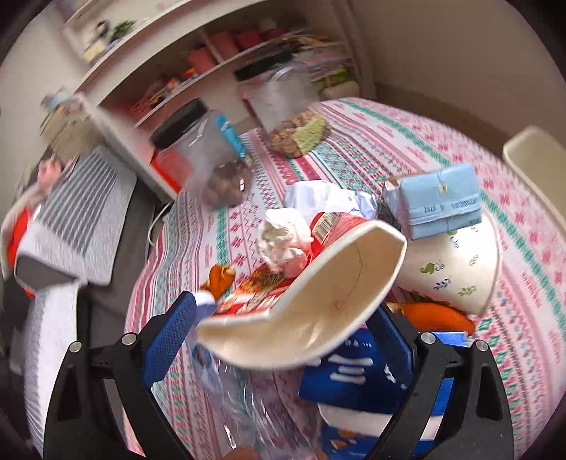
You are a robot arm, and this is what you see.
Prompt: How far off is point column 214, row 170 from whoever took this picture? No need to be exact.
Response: 29 cm

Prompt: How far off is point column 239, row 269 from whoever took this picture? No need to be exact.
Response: 24 cm

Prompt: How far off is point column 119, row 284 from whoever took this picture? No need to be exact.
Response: 55 cm

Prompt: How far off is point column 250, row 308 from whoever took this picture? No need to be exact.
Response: 11 cm

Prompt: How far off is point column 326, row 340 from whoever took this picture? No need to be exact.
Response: 8 cm

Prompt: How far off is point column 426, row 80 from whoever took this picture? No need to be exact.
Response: 52 cm

